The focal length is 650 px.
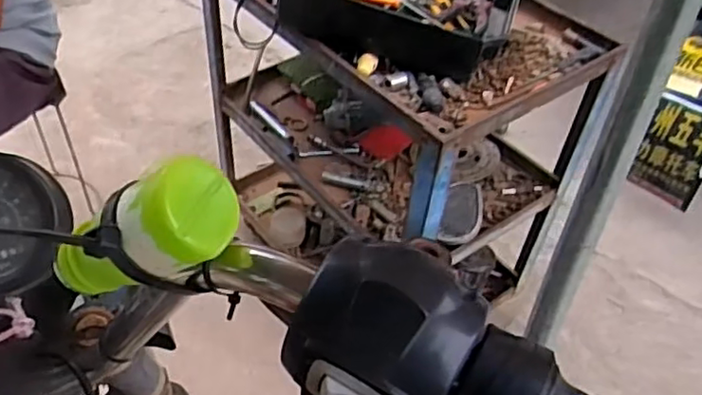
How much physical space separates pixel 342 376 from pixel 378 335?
19mm

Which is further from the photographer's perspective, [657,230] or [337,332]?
[657,230]

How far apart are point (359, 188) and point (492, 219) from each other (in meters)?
0.251

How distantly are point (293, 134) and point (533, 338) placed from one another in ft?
3.262

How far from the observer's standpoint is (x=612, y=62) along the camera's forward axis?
1022 mm

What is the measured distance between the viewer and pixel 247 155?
70.93 inches

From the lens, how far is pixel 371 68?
98.2cm

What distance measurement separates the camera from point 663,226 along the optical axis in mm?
1613

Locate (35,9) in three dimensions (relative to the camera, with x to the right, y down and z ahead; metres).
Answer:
(-0.619, -0.370, 1.227)

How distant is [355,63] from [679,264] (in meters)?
1.002

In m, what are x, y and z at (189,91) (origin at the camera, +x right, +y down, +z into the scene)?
(-0.543, -0.353, 2.137)

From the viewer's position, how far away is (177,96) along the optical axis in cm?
212.2

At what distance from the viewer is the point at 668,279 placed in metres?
1.590

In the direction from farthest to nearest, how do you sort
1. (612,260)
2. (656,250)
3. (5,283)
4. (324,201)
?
(656,250) > (612,260) > (324,201) > (5,283)

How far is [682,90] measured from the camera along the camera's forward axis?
1.512 m

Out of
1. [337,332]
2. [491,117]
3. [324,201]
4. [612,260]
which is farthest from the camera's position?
[612,260]

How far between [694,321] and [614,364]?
374mm

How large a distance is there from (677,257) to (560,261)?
4.411 feet

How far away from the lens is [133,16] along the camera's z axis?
2.384 metres

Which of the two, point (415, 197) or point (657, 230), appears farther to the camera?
point (657, 230)

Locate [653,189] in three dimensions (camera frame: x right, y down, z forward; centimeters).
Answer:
(70.1, -1.7, 160.7)

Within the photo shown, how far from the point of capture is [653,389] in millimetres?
1175
